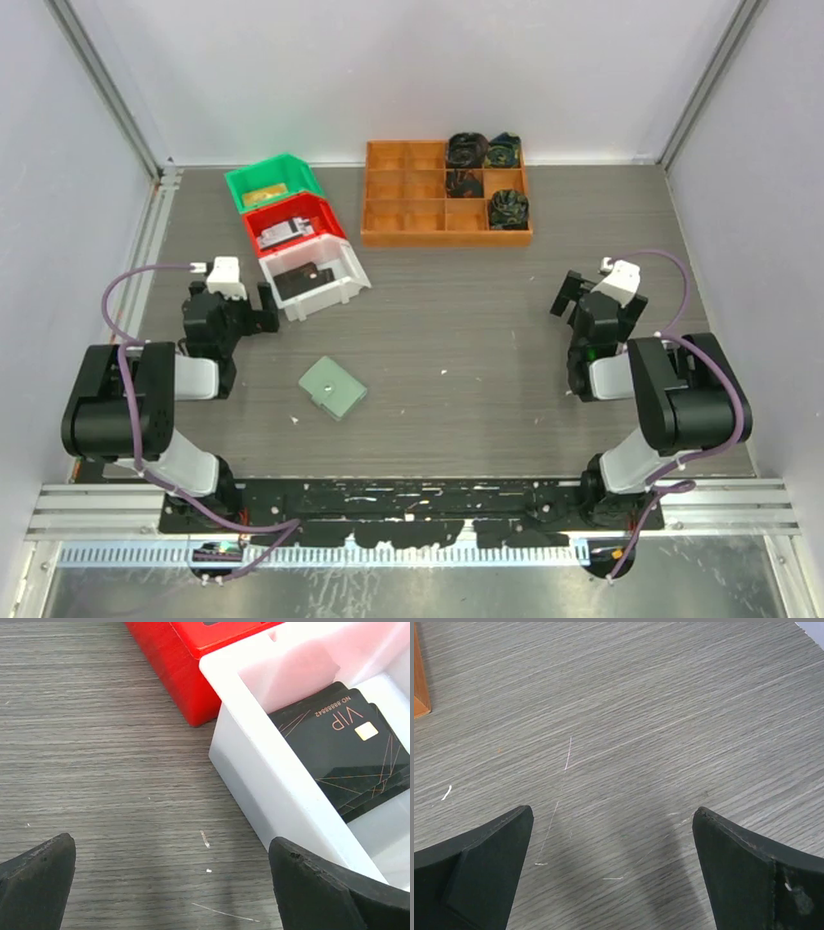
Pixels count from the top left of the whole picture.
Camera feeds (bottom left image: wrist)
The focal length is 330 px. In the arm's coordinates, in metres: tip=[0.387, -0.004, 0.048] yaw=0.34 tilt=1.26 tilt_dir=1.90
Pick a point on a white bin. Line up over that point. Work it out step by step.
White bin: at (250, 782)
Spot straight below the gripper: (170, 858)
Offset right in the image ≈ 0.038 m
Offset up in the image ≈ 0.030 m
Image right, in the arm's axes = (cos(yaw), sin(yaw)) = (cos(0.34), sin(0.34)) = (0.943, 0.333)
Image up, in the arm's axes = (-sin(yaw), cos(yaw)) = (-0.333, 0.943)
Move = offset right * image right + offset up * image up = 0.038 * (0.943, 0.333) + 0.030 * (-0.333, 0.943) = (0.026, 0.041) m
Goal = tip + move = (0.387, -0.004) + (0.026, 0.041) = (0.413, 0.037) m
Length of the move = sqrt(0.026^2 + 0.041^2) = 0.049 m
Lined up before the move (within 0.02 m)? 0.049 >= 0.02, so no
